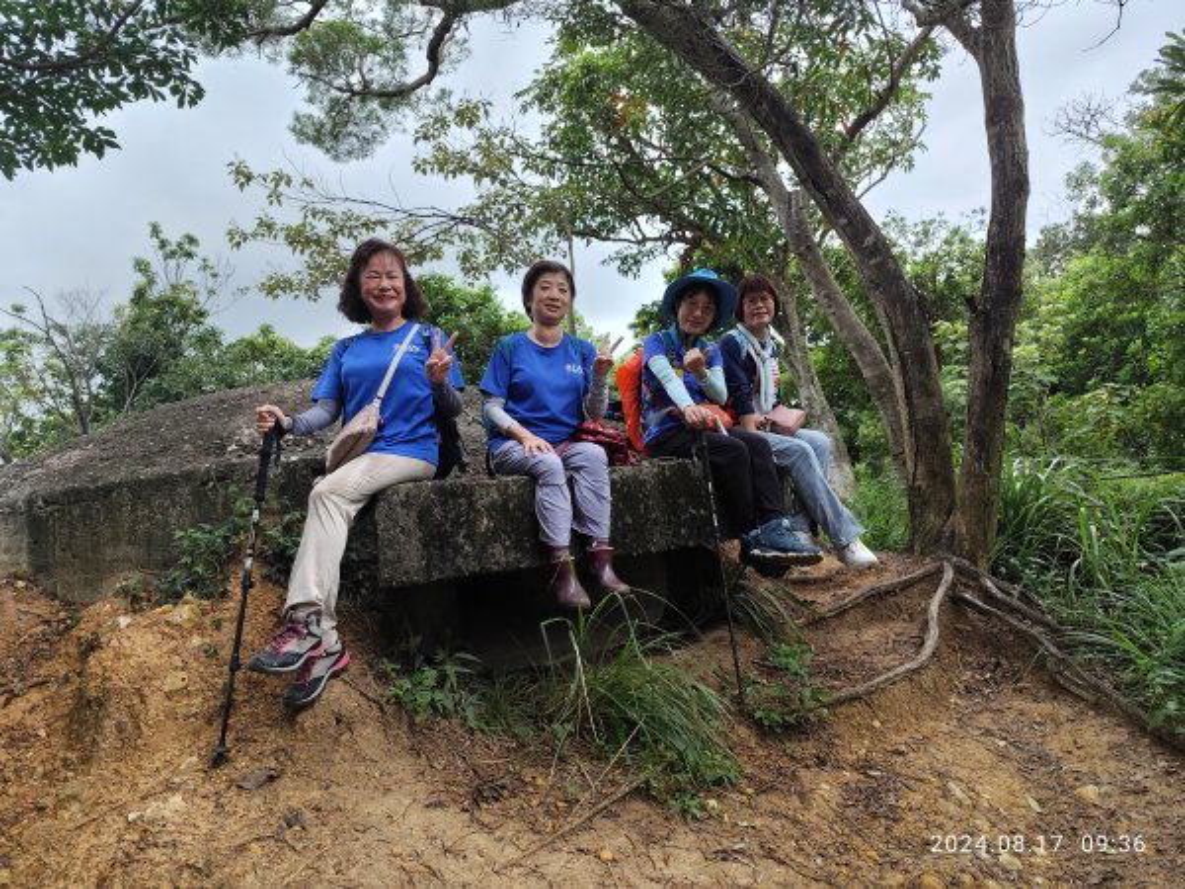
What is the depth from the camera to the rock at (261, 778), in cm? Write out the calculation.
Edge pixels: (235, 786), (281, 769)
Physical span parallel to the image plane ≈ 17.8 cm
Span in the image = sqrt((281 - 235)^2 + (786 - 769)^2) = 49 px
Focal length ≈ 790 px
Distance = focal length * physical span / span in the image = 790 * 17.8 / 49 = 287.0 cm
